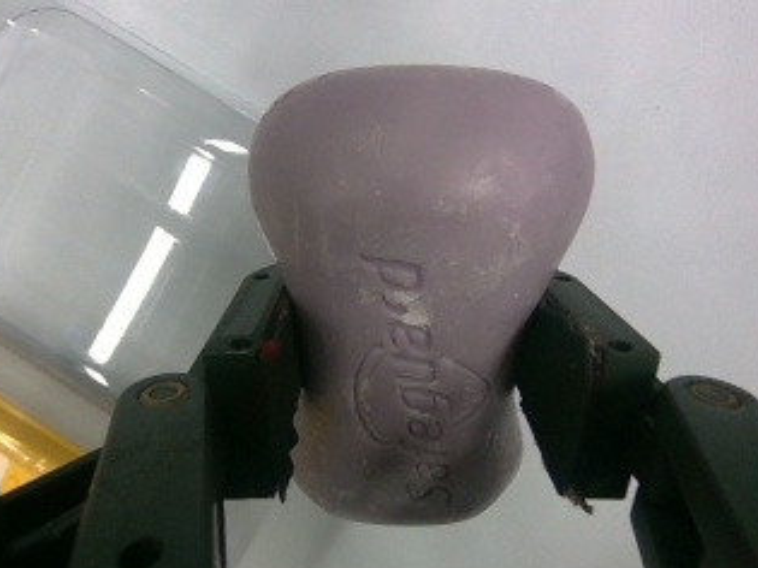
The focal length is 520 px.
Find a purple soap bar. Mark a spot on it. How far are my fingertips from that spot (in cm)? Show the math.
Where the fingertips would meet: pixel (403, 323), depth ≈ 11.4 cm
Purple soap bar: pixel (419, 164), depth ≈ 6.5 cm
Forward = object depth - fingertip depth = 6.5 - 11.4 = -4.9 cm
Right of the fingertips ≈ -0.2 cm
Down from the fingertips ≈ -2.3 cm
Straight-line distance = √(forward² + right² + down²) = √((-4.9)² + (-0.2)² + (-2.3)²) = 5.4 cm
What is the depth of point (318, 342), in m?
0.079
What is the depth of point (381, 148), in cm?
6.5
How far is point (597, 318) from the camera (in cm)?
7.7
